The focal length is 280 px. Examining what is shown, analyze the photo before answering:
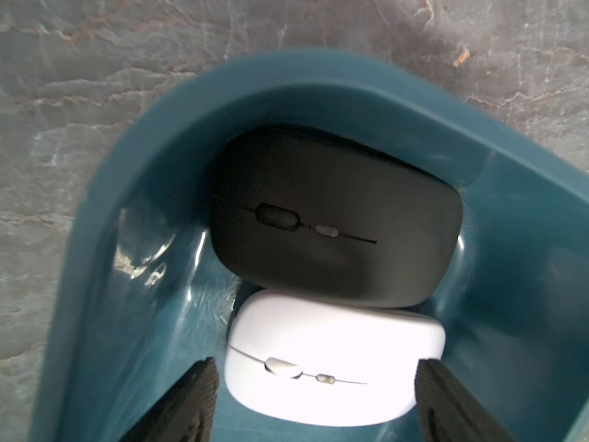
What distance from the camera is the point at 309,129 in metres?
0.101

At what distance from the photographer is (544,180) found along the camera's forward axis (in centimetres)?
6.9

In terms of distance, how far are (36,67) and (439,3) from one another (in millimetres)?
154

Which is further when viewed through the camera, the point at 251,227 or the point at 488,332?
the point at 488,332

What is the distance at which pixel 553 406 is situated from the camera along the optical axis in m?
0.103

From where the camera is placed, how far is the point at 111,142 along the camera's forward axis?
109 millimetres

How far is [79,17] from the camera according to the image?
9.8 centimetres

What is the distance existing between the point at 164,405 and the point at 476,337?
0.458 ft

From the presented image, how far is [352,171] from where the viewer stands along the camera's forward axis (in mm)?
102

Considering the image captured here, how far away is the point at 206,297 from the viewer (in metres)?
0.125

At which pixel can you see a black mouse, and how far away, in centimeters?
(337, 221), 10.4 centimeters

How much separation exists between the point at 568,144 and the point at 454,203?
3.65 inches

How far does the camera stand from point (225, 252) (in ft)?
0.349

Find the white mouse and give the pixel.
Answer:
(333,345)

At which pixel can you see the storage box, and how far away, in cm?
(534,221), 9.8 cm

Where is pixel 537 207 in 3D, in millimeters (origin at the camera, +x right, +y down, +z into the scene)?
(82, -4, 89)

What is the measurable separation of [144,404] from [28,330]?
5.5 centimetres

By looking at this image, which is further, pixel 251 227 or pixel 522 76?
pixel 522 76

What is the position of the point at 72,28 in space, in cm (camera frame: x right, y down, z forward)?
(-7.4, -6.0, 9.8)
